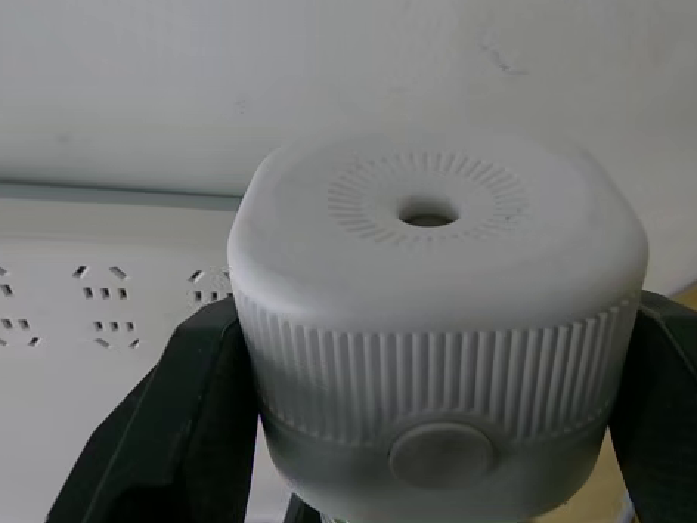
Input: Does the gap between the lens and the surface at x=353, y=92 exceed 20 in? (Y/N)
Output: N
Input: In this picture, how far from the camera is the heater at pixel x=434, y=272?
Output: 2.7 in
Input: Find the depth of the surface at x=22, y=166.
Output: 8.2 in
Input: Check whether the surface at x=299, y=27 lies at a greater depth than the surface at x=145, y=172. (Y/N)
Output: N
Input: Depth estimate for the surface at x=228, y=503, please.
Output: 2.9 in
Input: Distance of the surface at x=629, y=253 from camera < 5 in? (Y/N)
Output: Y
